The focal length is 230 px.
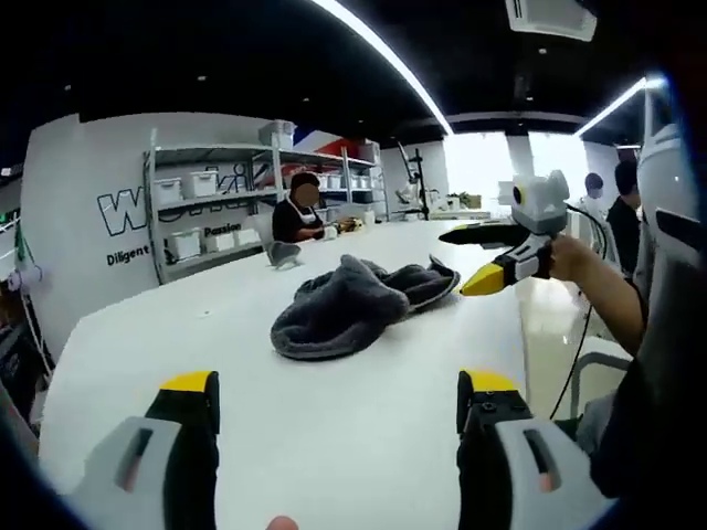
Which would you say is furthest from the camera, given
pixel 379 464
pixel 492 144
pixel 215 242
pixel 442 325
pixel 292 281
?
pixel 492 144

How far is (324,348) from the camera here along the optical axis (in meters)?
0.281

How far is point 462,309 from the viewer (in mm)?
352

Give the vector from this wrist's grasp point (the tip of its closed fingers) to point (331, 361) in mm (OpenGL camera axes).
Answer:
(-16, -68, -153)

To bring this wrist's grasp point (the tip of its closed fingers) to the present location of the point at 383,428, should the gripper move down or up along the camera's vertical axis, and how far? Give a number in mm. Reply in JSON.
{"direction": "down", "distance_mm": 92}

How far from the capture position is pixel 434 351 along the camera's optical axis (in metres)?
0.265

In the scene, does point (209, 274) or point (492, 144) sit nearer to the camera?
point (209, 274)

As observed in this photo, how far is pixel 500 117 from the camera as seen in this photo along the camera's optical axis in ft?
12.039

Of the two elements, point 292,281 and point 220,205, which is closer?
point 292,281

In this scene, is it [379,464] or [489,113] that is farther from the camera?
[489,113]

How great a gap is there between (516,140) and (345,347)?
6.647 meters

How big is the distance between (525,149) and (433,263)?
6.359m

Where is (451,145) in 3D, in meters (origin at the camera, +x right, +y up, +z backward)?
(2.758, 3.231, -5.088)

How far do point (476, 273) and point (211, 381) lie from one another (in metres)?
0.234

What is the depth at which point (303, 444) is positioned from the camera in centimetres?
15.7

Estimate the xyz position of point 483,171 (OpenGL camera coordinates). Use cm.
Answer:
(346.5, 243.4, -481.0)

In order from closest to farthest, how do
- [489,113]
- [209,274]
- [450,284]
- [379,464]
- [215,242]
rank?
[379,464], [450,284], [209,274], [215,242], [489,113]

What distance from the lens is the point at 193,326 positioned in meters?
0.401

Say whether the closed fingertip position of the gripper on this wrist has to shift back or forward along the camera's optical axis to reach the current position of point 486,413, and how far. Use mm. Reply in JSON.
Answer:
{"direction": "back", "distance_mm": 59}

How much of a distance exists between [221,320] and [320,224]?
57.91 inches

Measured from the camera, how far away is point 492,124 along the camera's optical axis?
4.140m

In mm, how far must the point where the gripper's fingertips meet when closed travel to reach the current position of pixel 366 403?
116

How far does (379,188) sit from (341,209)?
6.202ft

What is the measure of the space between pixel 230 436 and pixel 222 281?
2.201 ft

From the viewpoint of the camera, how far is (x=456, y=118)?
4.159 m

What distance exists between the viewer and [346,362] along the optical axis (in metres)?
0.272

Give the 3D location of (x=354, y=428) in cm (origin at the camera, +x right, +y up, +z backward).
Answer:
(0.6, -14.4, -17.2)
